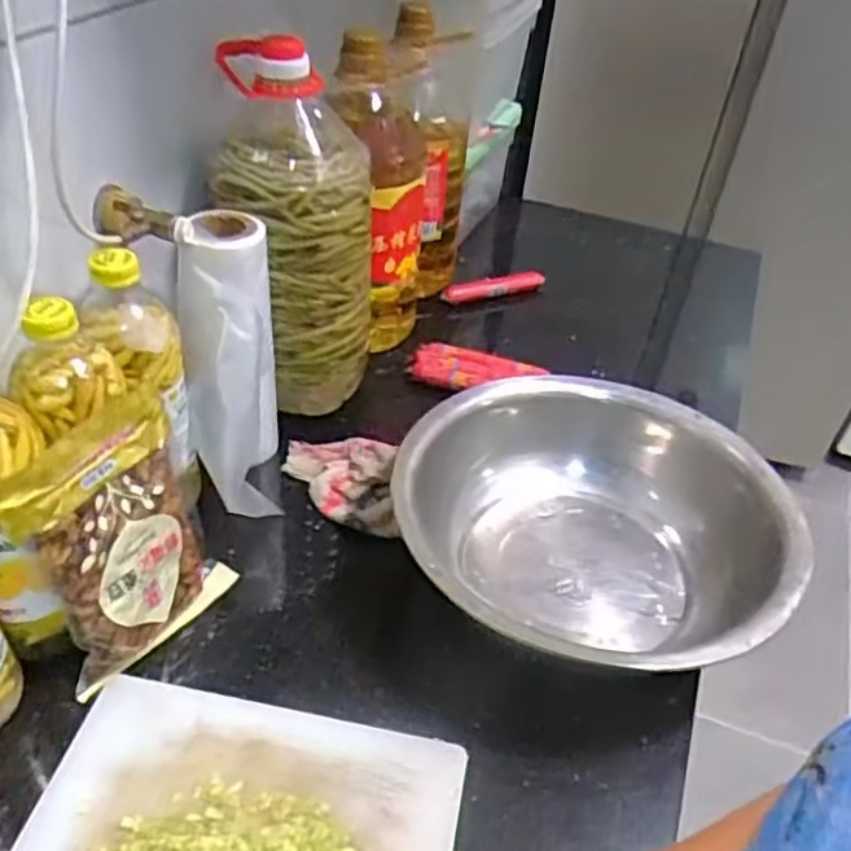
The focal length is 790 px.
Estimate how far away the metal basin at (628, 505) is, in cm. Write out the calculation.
Edge pixels: (391, 473), (812, 572)
Real size ≈ 41.2 cm
Size in pixels = √((812 - 391)² + (572 - 473)²) = 432 px
Depth = focal length × real size / size in pixels = 790 × 41.2 / 432 = 75.3 cm
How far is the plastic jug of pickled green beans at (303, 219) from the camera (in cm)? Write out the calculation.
Edge pixels: (291, 34), (291, 416)
Real size ≈ 40.3 cm
Size in pixels = 416 - 34 = 382 px
Depth = focal length × real size / size in pixels = 790 × 40.3 / 382 = 83.3 cm
